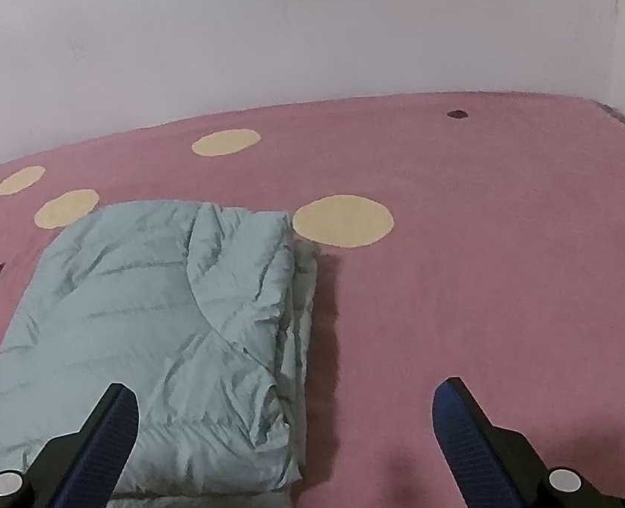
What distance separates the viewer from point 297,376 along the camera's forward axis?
298 mm

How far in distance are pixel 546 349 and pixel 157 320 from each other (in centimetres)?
28.4

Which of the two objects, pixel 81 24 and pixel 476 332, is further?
pixel 81 24

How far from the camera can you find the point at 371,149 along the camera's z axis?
0.587 meters

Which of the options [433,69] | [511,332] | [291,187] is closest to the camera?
[511,332]

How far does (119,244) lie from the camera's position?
369 millimetres

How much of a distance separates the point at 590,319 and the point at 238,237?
0.303 meters

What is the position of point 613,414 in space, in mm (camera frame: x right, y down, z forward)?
(208, 107, 250)

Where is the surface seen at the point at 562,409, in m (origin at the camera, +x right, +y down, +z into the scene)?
(0.170, 0.102, 0.262)

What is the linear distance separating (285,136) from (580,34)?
52.8 cm

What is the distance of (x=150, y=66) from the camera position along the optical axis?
66.3cm

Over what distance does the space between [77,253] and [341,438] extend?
0.908 ft

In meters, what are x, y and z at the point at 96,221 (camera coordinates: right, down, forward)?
(-0.202, -0.032, 0.397)

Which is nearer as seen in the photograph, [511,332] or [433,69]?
[511,332]

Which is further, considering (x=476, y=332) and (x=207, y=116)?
(x=207, y=116)

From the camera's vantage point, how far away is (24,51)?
0.629 meters

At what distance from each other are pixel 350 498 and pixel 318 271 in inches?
8.39

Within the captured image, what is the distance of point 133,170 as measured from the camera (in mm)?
620

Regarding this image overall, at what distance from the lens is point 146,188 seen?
572 millimetres

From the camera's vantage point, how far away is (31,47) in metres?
0.626

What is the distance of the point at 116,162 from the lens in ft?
2.149

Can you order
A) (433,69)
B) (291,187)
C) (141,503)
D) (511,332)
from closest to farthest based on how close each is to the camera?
(141,503) < (511,332) < (291,187) < (433,69)

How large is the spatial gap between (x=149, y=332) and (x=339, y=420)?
138 millimetres
